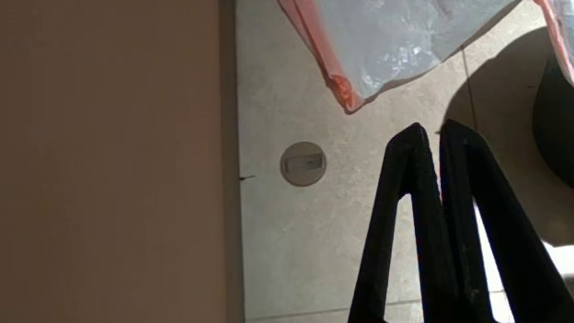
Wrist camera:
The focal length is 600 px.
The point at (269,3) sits 91.0 cm from the camera.
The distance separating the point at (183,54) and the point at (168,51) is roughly 4.9 cm.
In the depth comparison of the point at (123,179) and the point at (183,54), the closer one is the point at (123,179).
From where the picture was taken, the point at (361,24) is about 84.4 cm away.
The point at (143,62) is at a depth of 50.5 cm.
